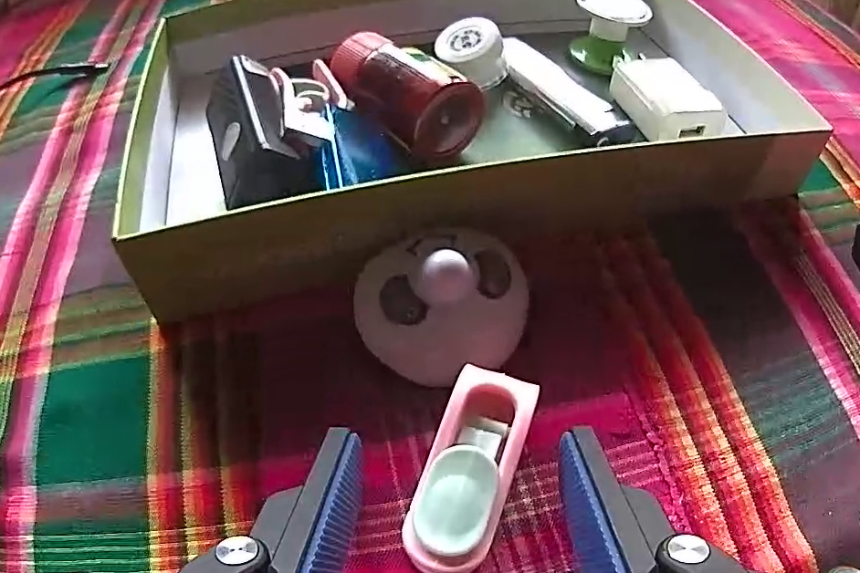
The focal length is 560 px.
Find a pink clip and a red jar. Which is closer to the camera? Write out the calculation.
Pink clip: pixel (449, 527), depth ≈ 10.7 cm
Red jar: pixel (429, 107), depth ≈ 16.9 cm
Compare the depths: 10.7 < 16.9
Answer: pink clip
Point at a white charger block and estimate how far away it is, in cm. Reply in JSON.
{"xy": [663, 98], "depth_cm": 19.5}
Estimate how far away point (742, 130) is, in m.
0.222
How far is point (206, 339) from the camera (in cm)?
14.6
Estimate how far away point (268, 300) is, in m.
0.154
